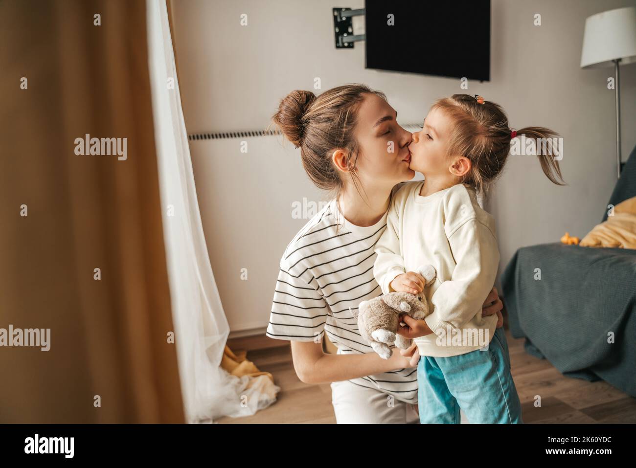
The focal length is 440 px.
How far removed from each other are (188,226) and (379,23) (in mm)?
1057

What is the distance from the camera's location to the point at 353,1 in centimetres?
187

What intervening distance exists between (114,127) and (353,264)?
1.84 ft

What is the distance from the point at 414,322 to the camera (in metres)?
0.66

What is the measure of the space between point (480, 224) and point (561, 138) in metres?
1.69

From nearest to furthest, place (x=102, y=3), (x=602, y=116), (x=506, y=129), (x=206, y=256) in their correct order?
(x=506, y=129), (x=102, y=3), (x=206, y=256), (x=602, y=116)

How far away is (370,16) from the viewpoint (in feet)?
5.54

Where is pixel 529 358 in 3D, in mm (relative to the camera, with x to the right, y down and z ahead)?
(886, 523, 1837)

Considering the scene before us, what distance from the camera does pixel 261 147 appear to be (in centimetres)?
171

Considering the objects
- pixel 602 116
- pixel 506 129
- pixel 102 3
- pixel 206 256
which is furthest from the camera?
pixel 602 116

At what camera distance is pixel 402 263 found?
75cm

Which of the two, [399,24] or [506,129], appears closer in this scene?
[506,129]

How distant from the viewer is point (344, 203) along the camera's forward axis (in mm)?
858

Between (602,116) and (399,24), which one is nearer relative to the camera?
(399,24)

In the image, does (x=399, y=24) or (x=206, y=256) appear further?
(x=399, y=24)

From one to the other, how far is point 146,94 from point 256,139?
771 mm

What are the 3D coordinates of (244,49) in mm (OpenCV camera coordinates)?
(-296, -741, 1762)

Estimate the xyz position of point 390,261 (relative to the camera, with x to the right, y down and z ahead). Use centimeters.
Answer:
(13, 5, 76)

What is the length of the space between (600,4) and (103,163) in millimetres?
2459

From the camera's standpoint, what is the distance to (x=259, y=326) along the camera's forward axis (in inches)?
62.8

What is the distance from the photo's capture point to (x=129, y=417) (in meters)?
0.92

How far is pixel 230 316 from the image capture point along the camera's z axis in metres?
1.59

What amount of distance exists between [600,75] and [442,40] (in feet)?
3.47
